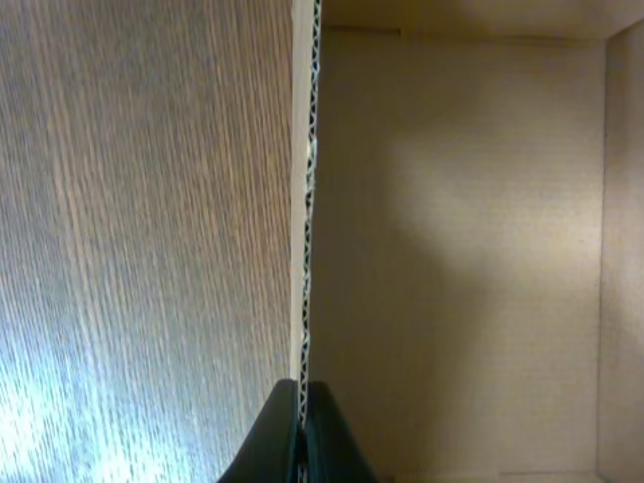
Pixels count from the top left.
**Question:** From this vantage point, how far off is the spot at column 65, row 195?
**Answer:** around 168 mm

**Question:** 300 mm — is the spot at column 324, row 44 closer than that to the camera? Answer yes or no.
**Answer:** yes

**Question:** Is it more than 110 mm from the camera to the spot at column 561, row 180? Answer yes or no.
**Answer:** yes

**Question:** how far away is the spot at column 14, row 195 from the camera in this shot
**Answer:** around 166 mm

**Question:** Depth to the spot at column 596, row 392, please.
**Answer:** around 200 mm

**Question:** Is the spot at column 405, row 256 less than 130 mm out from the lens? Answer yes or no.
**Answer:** no

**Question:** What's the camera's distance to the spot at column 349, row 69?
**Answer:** around 177 mm

